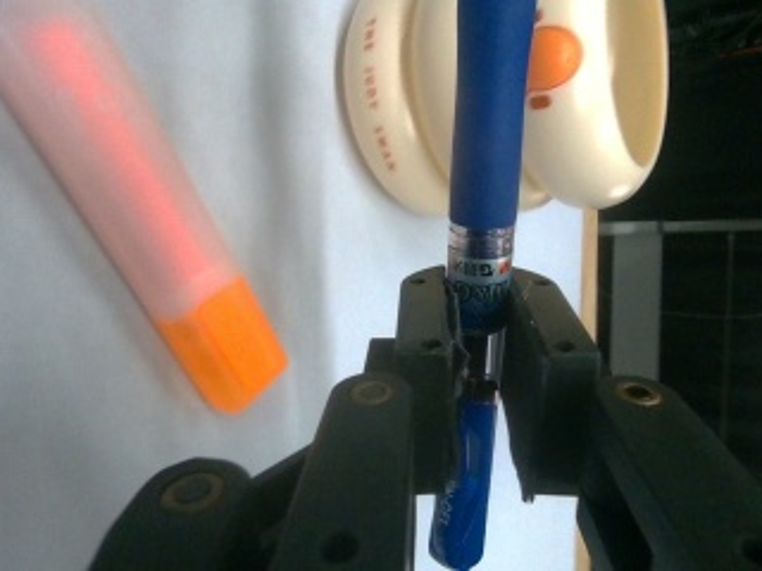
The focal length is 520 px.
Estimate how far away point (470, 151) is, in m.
0.082
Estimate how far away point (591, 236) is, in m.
0.489
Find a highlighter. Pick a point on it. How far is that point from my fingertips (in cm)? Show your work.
Where the fingertips would meet: pixel (464, 315), depth ≈ 11.2 cm
Highlighter: pixel (122, 203), depth ≈ 12.5 cm
Forward = object depth - fingertip depth = 12.5 - 11.2 = 1.3 cm
Right of the fingertips ≈ -8.1 cm
Down from the fingertips ≈ -2.6 cm
Total distance = √(forward² + right² + down²) = √(1.3² + (-8.1)² + (-2.6)²) = 8.6 cm
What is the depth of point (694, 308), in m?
1.687
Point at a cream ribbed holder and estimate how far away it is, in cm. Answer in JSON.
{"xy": [610, 108], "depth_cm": 15.3}
